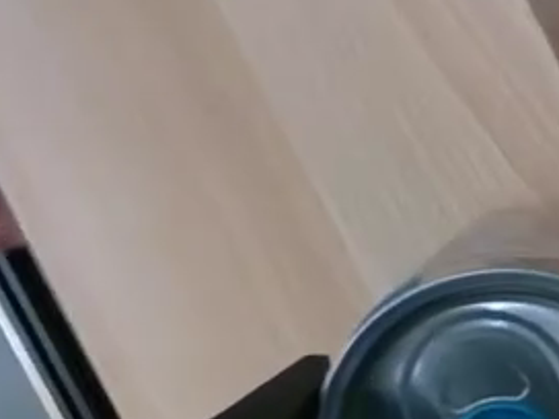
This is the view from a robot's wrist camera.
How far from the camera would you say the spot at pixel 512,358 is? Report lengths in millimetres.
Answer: The depth of the spot at pixel 512,358 is 86 mm.
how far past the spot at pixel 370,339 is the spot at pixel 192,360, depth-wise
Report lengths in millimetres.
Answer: How much farther the spot at pixel 192,360 is than the spot at pixel 370,339 from the camera: 156 mm.
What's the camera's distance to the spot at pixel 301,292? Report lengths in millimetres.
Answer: From the lens, the spot at pixel 301,292 is about 231 mm away.
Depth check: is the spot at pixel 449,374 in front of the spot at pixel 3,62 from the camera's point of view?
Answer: Yes.
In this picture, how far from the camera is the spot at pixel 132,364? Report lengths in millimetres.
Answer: The spot at pixel 132,364 has a depth from the camera of 255 mm.
